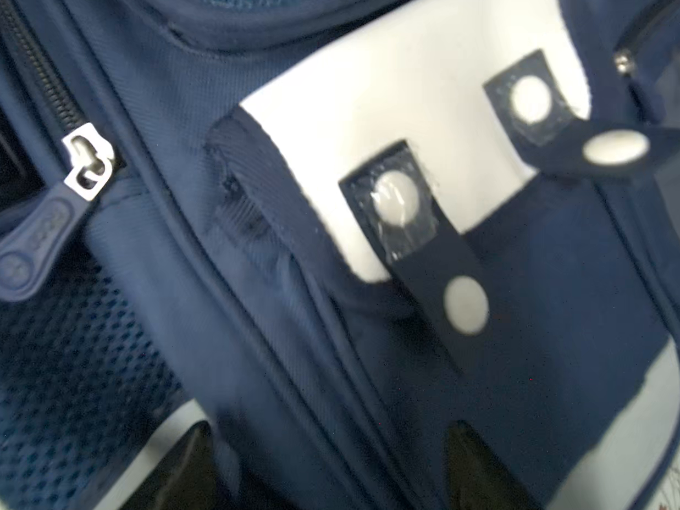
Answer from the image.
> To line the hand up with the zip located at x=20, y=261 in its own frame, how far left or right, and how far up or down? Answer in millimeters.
Left by 75 millimeters and up by 40 millimeters
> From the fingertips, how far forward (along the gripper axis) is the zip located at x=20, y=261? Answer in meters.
About 0.017 meters
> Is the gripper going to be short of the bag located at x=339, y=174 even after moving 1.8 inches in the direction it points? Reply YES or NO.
NO
